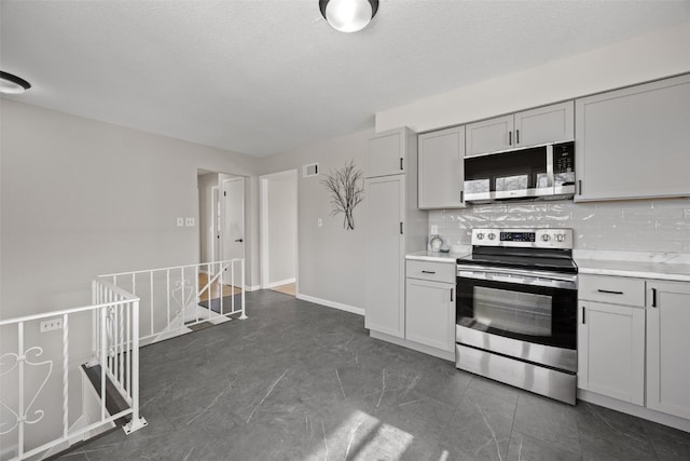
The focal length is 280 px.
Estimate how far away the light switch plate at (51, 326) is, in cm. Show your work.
Opposite edges: (39, 327), (62, 322)
Physical size: about 24.9 cm
Size in the image = sqrt((62 - 39)^2 + (327 - 322)^2) = 24 px
Depth = focal length * physical size / size in the image = 280 * 24.9 / 24 = 290.5 cm
